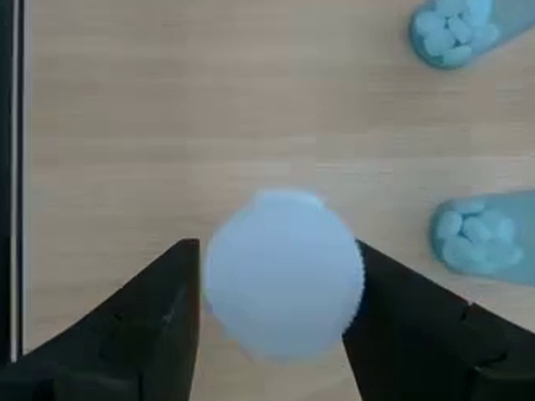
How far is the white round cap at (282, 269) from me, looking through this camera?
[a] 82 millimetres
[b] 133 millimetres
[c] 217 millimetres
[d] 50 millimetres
[a] 82 millimetres
